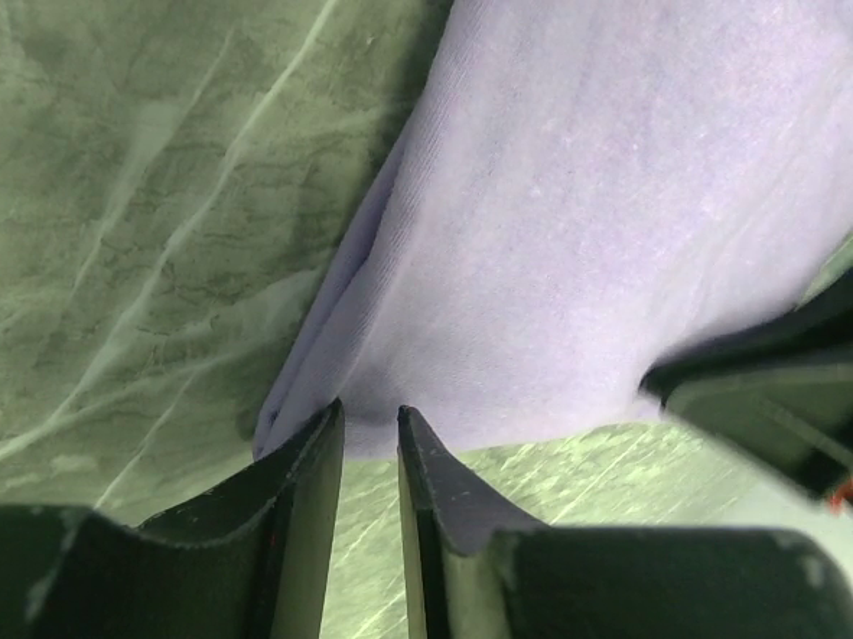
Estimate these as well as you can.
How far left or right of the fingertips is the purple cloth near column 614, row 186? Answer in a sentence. The left/right gap between the gripper fingers and the purple cloth near column 614, row 186 measures 6.5 centimeters right.
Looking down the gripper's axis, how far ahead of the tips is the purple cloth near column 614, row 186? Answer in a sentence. The gripper's remaining advance to be level with the purple cloth near column 614, row 186 is 4.9 centimeters.
